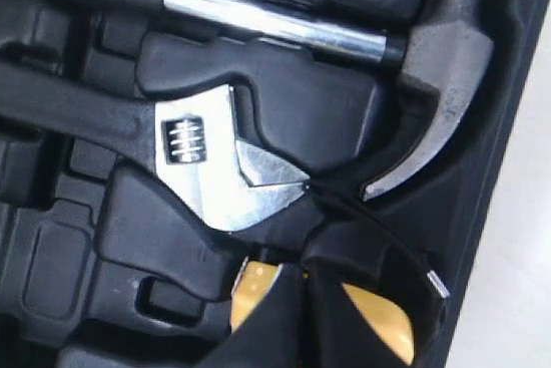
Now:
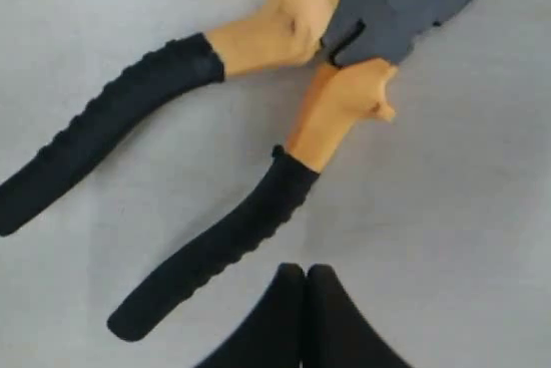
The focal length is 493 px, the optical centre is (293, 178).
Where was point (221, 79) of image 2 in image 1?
out of view
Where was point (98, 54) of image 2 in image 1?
out of view
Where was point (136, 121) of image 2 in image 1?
out of view
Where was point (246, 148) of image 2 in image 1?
out of view
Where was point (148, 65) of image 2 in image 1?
out of view
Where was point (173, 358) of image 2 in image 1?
out of view
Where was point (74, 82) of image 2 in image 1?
out of view
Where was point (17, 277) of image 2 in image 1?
out of view
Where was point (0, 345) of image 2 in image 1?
out of view
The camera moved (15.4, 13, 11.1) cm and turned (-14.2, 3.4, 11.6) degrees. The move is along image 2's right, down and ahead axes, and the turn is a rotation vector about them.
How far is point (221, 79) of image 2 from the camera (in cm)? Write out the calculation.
Match in image 1: out of view, so can't triangulate
Depth by eye ≈ 11.5 cm
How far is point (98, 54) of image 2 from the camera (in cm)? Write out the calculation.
Match in image 1: out of view, so can't triangulate
Depth by eye ≈ 12.8 cm
